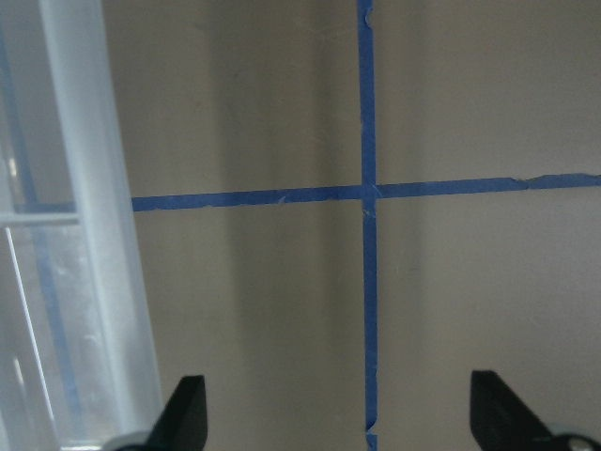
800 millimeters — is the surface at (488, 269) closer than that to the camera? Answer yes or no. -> Yes.
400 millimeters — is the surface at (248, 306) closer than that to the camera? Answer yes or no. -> Yes.
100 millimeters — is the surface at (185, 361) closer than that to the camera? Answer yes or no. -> No.
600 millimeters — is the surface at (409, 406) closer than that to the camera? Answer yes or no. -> Yes.
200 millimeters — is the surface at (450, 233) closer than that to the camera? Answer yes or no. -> No.
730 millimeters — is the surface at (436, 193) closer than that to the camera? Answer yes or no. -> Yes.
